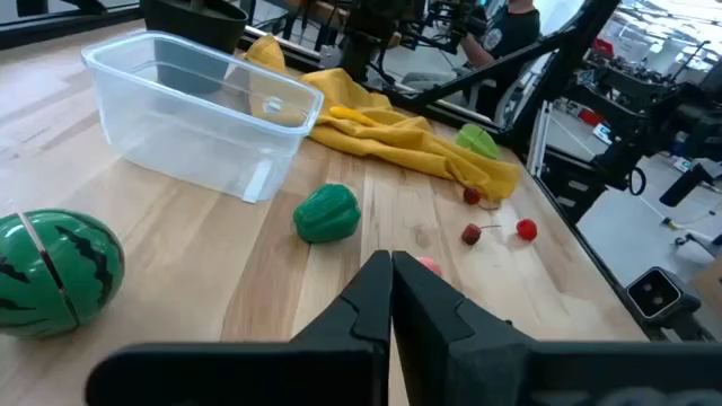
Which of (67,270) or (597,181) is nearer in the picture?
(67,270)

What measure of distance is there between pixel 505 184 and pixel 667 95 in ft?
1.408

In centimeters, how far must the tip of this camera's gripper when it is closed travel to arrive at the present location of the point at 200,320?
16.4

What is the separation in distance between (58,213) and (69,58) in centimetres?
34.7

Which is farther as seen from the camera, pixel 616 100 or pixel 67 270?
pixel 616 100

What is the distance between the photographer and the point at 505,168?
551 mm

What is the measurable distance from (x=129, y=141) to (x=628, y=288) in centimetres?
54.0

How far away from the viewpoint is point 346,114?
20.49 inches

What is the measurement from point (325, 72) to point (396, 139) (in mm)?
167

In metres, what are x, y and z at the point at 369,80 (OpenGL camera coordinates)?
(0.011, 0.248, -0.718)

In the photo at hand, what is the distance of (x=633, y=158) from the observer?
780mm

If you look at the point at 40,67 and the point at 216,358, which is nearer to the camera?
the point at 216,358

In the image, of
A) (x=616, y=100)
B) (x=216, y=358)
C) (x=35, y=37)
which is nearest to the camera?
(x=216, y=358)

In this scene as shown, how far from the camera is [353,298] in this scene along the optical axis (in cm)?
7.4

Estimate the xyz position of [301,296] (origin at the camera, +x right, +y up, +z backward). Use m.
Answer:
(-0.045, -0.065, -0.265)

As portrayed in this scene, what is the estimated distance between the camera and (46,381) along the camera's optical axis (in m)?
0.166

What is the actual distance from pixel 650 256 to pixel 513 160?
2.628 meters

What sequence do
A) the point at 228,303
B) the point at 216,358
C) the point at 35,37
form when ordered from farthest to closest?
the point at 35,37
the point at 228,303
the point at 216,358

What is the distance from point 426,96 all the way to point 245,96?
44.8 cm

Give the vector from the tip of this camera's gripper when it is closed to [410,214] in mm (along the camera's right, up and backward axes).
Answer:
(42, 10, -305)

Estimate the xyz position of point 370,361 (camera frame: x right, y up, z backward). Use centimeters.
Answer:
(0.1, -1.5, -3.5)

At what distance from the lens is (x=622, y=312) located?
40.7 centimetres

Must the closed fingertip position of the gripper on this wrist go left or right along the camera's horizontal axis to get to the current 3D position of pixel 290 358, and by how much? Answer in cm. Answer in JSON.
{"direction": "left", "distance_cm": 1.7}

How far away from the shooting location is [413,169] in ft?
1.682

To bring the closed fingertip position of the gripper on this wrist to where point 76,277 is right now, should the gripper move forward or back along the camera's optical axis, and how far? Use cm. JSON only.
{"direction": "forward", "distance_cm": 5.4}

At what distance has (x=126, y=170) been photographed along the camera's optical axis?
293mm

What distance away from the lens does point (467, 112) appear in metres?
0.802
